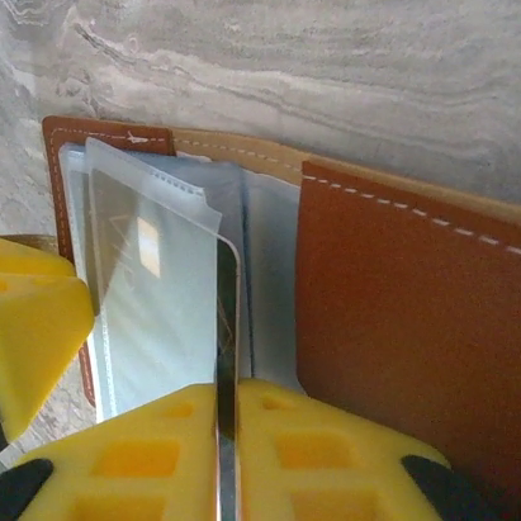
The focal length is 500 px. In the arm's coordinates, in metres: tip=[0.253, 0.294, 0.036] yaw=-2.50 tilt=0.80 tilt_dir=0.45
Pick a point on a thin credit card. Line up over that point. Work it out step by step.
Thin credit card: pixel (226, 318)
Spot straight below the gripper: (287, 364)
Gap right in the image ≈ 0.000 m
Gap up in the image ≈ 0.018 m
Image right, in the arm's axes = (cos(yaw), sin(yaw)) = (cos(-2.50), sin(-2.50)) = (-0.801, -0.598)
Image up, in the arm's axes = (-sin(yaw), cos(yaw)) = (0.598, -0.801)
Move = gap right × image right + gap up × image up = 0.000 × (-0.801, -0.598) + 0.018 × (0.598, -0.801) = (0.011, -0.014) m
Goal = tip + move = (0.253, 0.294) + (0.011, -0.014) = (0.264, 0.280) m
Length of the move = √(0.011² + (-0.014)²) = 0.018 m
Lined up before the move (within 0.02 m)? 0.018 < 0.02, so yes
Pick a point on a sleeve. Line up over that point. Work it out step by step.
Sleeve: pixel (152, 293)
Spot straight below the gripper: (287, 364)
Gap right in the image ≈ -0.033 m
Gap up in the image ≈ 0.009 m
Image right, in the arm's axes = (cos(yaw), sin(yaw)) = (cos(-2.50), sin(-2.50)) = (-0.801, -0.598)
Image up, in the arm's axes = (-sin(yaw), cos(yaw)) = (0.598, -0.801)
Move = gap right × image right + gap up × image up = -0.033 × (-0.801, -0.598) + 0.009 × (0.598, -0.801) = (0.032, 0.013) m
Goal = tip + move = (0.253, 0.294) + (0.032, 0.013) = (0.285, 0.307) m
Length of the move = √(0.032² + 0.013²) = 0.035 m
Lined up before the move (within 0.02 m)? 0.035 ≥ 0.02, so no
